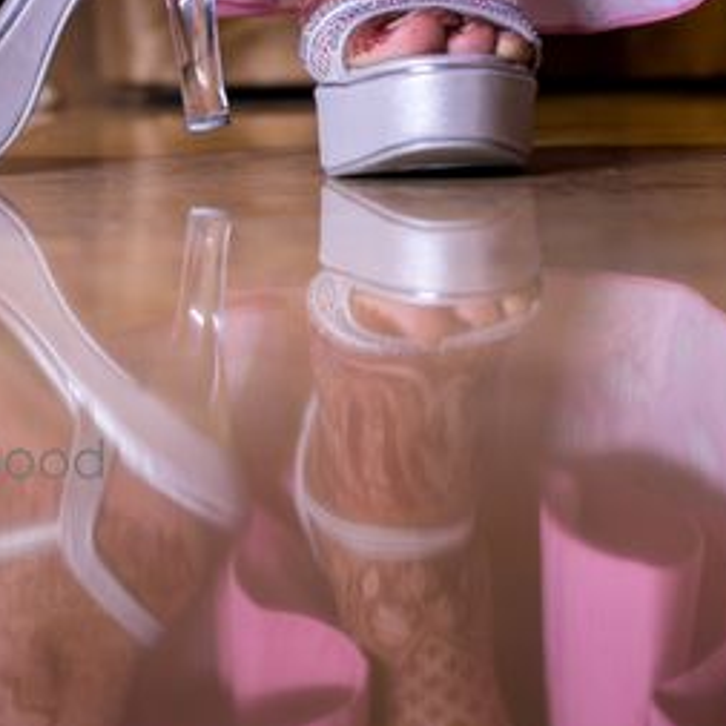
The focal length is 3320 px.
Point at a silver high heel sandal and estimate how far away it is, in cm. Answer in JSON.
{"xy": [24, 30], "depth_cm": 135.9}
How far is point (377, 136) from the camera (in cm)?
126.6
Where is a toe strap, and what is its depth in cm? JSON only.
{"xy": [400, 4], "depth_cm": 128.1}
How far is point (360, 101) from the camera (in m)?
1.27
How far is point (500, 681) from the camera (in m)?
0.71
